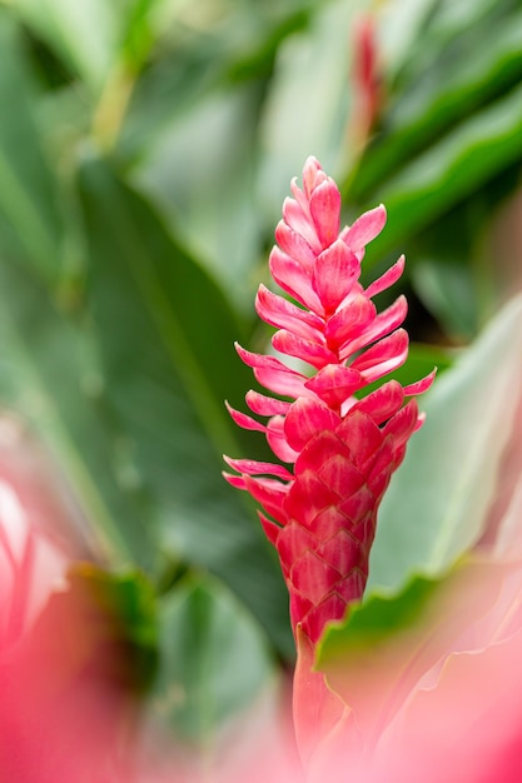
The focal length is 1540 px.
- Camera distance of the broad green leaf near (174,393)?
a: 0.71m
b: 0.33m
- a
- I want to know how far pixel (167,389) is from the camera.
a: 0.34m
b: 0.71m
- b
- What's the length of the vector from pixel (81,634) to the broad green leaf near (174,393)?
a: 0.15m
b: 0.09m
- a
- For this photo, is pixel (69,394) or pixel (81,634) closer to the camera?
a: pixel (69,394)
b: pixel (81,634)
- b
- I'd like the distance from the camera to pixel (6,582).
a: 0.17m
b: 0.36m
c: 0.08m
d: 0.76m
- b
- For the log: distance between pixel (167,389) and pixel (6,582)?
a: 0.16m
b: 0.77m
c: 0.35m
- c
